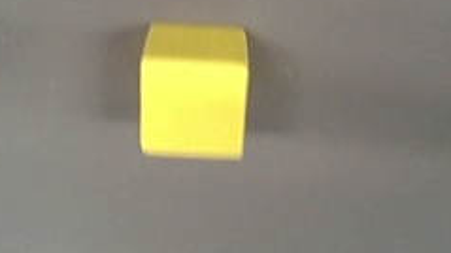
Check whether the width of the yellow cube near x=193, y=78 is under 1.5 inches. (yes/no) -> no
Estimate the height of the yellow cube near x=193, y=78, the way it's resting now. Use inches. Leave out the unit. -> 2.1
